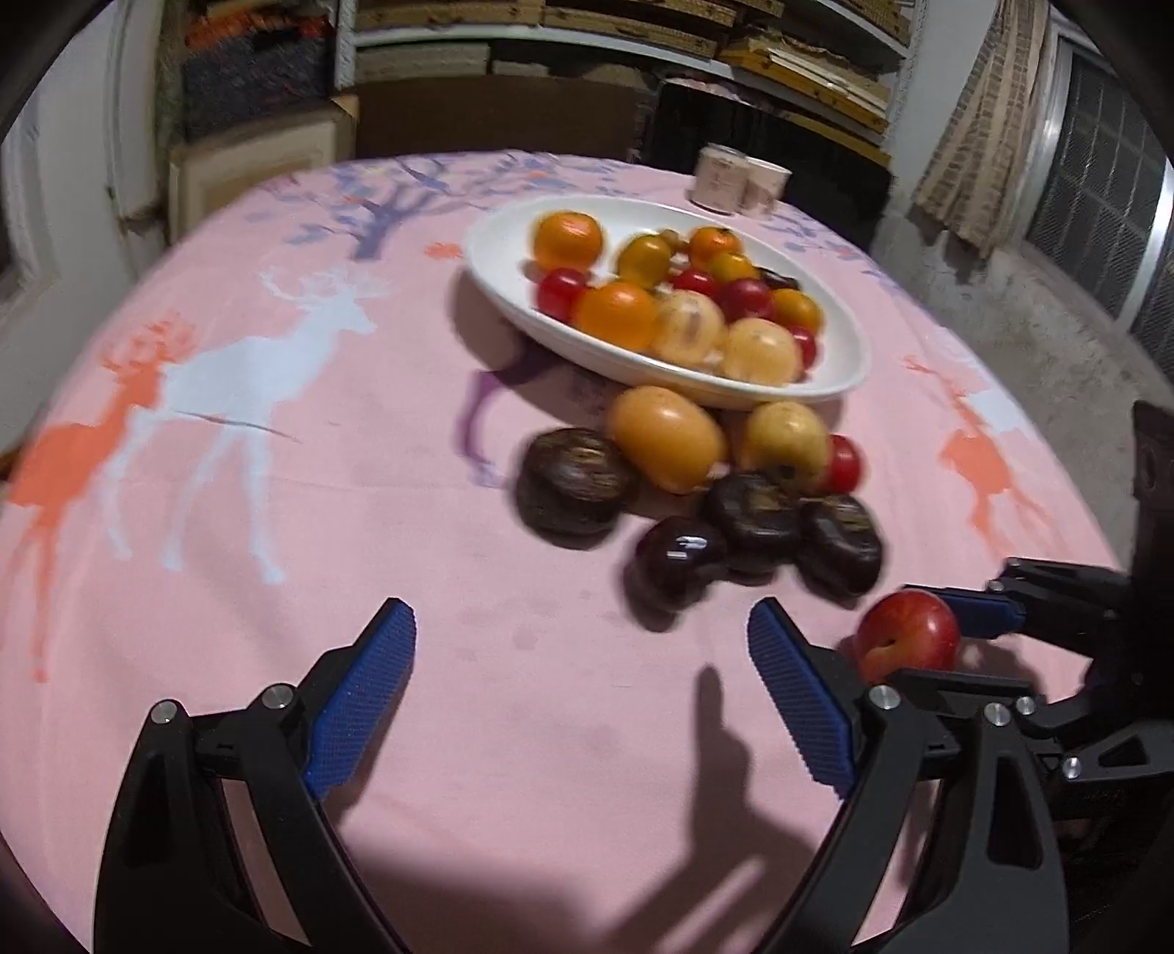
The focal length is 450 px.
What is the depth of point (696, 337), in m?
0.20
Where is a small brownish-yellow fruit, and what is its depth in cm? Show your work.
Pixel: (662, 432)
Opposite edges: (623, 392), (709, 478)
Size in the image = sqrt((709 - 623)^2 + (478 - 392)^2) = 122 px
Real size: about 4.4 cm
Distance = focal length * real size / size in the image = 450 * 4.4 / 122 = 16.2 cm
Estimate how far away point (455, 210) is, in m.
0.34
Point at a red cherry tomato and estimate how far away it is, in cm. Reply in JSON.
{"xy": [560, 289], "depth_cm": 20.7}
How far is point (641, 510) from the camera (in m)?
0.17
